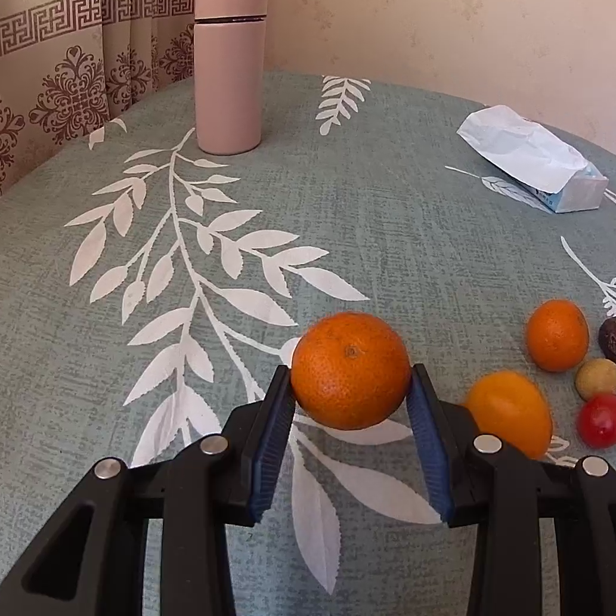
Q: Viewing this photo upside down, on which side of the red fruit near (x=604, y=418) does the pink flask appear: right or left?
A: Right.
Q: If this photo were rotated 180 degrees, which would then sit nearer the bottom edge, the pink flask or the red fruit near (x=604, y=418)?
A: The pink flask.
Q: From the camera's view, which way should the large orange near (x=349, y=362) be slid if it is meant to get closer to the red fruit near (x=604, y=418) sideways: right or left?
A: Right.
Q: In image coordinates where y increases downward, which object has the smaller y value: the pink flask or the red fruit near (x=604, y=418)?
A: The pink flask.
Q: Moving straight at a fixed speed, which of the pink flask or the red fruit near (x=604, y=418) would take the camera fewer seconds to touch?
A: The red fruit.
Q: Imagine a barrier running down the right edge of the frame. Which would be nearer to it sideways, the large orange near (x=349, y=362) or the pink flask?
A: The large orange.
